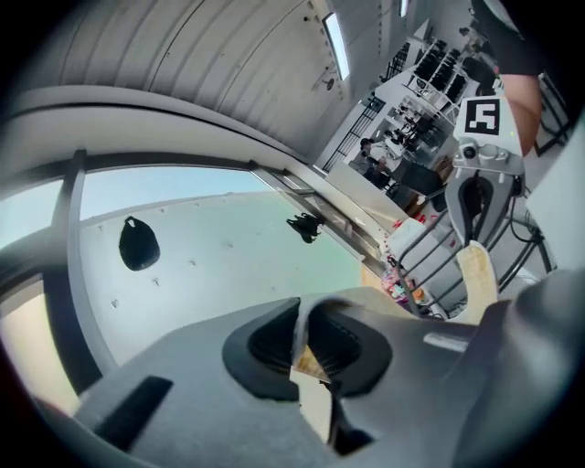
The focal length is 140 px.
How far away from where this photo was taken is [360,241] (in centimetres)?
216.9

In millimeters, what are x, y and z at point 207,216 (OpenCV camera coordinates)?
(-468, -80, 652)

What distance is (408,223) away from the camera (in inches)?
34.67

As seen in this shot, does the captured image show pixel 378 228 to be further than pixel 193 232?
Yes

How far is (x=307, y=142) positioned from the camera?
288.6 centimetres

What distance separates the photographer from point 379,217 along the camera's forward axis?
2.021 m

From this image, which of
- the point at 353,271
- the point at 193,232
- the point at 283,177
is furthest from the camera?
the point at 283,177

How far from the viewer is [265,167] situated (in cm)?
192.2

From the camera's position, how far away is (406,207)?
2.566 meters

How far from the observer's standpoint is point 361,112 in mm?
5550

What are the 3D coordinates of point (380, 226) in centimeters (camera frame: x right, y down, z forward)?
(136.0, -8.4, 204.7)

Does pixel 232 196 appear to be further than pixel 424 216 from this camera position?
No

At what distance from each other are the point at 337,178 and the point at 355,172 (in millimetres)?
293

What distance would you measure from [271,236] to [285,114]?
6.737 feet

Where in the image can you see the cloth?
(300,331)

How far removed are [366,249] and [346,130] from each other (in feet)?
23.832

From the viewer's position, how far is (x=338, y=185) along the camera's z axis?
2139 mm

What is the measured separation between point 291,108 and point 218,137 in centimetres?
142.5
